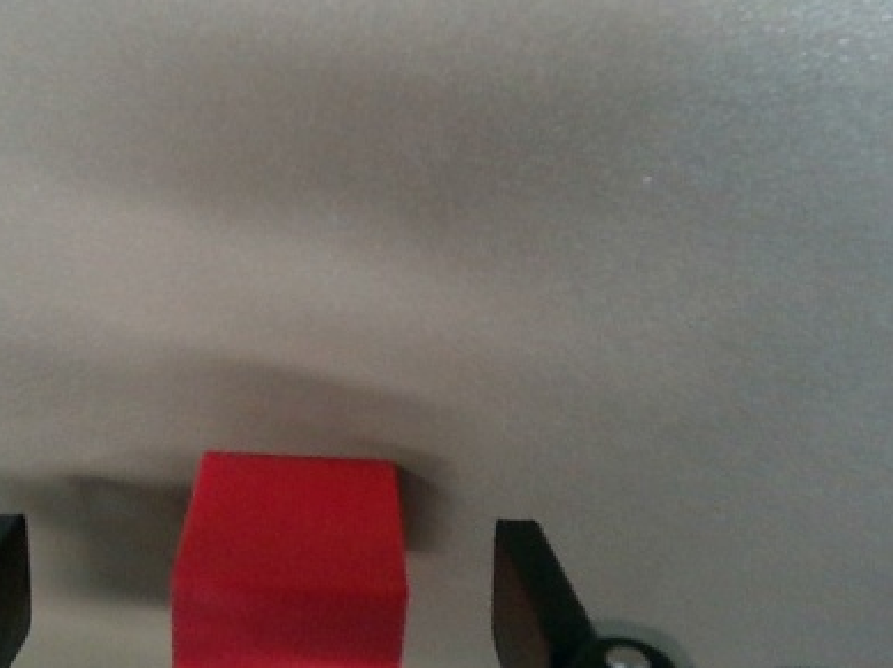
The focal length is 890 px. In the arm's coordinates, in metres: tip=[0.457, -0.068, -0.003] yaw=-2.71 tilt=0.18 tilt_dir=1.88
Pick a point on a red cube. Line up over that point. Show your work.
Red cube: at (290, 634)
Spot straight below the gripper: (261, 584)
Error right in the image ≈ 0.007 m
Error up in the image ≈ 0.015 m (measured in the arm's xy plane; from this camera angle, the point appears below the landing spot)
Image right, in the arm's axes = (cos(yaw), sin(yaw)) = (cos(-2.71), sin(-2.71)) = (-0.908, -0.418)
Image up, in the arm's axes = (-sin(yaw), cos(yaw)) = (0.418, -0.908)
Move = error right × image right + error up × image up = 0.007 × (-0.908, -0.418) + 0.015 × (0.418, -0.908) = (0.000, -0.017) m
New position = tip + move = (0.457, -0.068) + (0.000, -0.017) = (0.457, -0.085) m
Distance to move = √(0.000² + (-0.017)²) = 0.017 m
Lined up before moving (within 0.02 m)? 0.017 < 0.02, so yes
